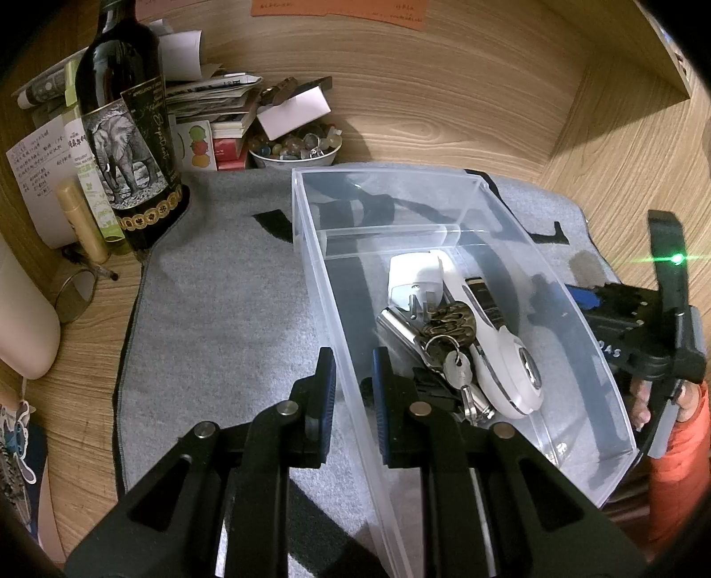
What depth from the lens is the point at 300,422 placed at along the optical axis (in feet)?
0.241

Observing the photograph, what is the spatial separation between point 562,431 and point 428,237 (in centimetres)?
21.6

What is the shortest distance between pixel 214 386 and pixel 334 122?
33.7 cm

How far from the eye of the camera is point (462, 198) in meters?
0.221

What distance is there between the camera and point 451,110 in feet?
1.057

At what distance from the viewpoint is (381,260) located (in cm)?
23.3

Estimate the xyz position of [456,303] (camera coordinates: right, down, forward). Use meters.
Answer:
(0.068, 0.011, 0.177)

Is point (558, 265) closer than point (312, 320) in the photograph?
No

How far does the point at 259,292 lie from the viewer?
195 millimetres

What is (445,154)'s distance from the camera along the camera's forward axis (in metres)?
0.382

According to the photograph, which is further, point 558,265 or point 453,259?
point 558,265

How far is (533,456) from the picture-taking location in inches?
1.98

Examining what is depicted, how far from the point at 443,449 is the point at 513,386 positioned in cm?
10.5

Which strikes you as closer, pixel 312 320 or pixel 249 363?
pixel 249 363

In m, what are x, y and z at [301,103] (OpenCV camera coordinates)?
(-0.055, -0.189, 0.231)

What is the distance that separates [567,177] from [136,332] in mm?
640

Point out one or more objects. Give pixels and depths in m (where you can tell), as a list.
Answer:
- grey mat [222,311]: 0.181 m
- desk [85,356]

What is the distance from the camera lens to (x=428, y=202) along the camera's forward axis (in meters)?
0.218
